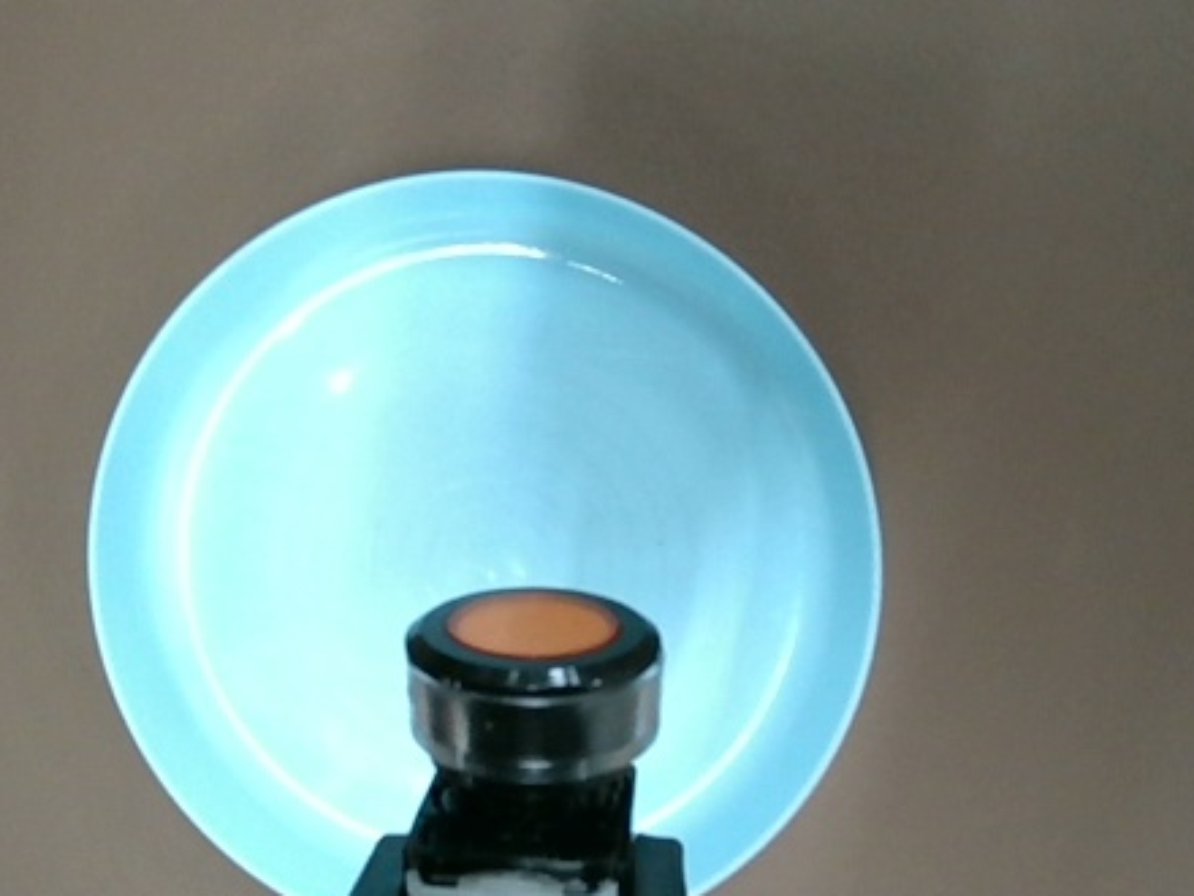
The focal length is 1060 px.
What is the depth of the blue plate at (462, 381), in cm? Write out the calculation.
Actual size ≈ 18.4 cm
Edges: (91, 564), (871, 513)
Size in pixels = √((871 - 91)² + (564 - 513)²) = 782 px
Depth = focal length × actual size / size in pixels = 1060 × 18.4 / 782 = 24.9 cm
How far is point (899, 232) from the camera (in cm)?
25.0
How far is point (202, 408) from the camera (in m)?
0.250
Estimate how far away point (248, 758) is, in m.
0.263
